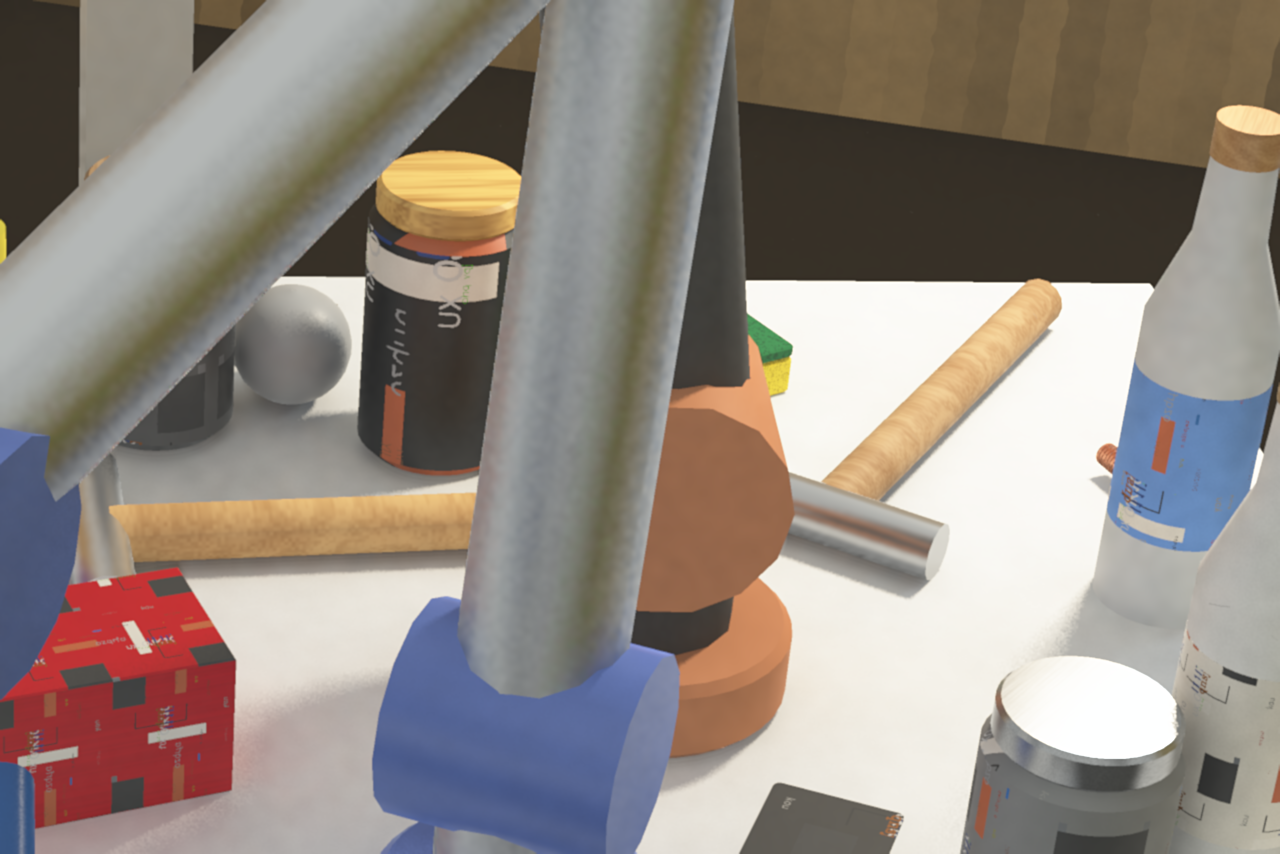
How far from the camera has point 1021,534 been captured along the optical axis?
1462mm

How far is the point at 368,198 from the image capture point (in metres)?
3.442

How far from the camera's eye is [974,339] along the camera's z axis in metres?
1.577

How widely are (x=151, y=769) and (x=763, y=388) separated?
284mm

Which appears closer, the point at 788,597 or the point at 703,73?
the point at 703,73

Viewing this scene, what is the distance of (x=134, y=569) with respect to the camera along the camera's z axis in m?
1.338

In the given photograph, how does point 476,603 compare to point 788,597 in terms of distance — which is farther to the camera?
point 788,597

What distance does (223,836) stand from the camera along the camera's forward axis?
120.6 cm

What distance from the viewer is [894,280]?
3382 millimetres

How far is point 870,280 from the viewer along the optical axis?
3.377 meters

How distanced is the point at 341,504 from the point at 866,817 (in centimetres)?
28.0

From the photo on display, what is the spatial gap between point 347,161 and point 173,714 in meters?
0.339

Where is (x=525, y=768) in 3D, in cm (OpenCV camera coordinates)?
(-3.9, 11.5, 107.1)

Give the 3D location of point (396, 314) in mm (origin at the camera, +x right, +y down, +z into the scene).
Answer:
(-109, -50, 1420)

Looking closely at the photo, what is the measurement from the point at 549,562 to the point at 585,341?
78 mm

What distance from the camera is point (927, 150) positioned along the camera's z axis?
3695 millimetres

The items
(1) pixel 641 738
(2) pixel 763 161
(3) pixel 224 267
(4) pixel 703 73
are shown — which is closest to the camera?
(3) pixel 224 267
